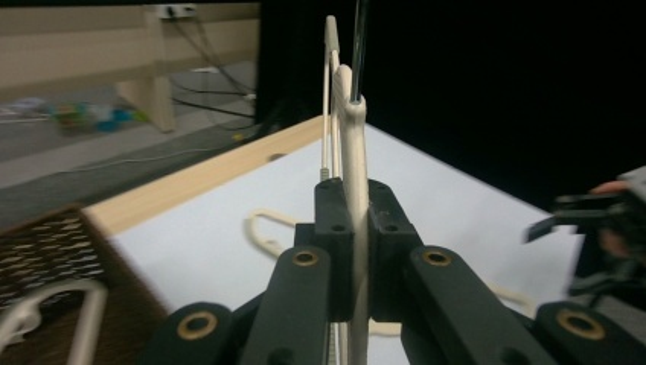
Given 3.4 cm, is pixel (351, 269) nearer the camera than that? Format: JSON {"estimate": false}
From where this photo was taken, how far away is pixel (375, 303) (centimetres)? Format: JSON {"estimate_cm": 8.2}
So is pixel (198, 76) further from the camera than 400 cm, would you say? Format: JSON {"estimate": false}
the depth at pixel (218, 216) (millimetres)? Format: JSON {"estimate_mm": 488}
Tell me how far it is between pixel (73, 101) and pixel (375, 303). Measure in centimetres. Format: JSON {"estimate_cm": 226.4}
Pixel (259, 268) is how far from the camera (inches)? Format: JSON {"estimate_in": 16.8}
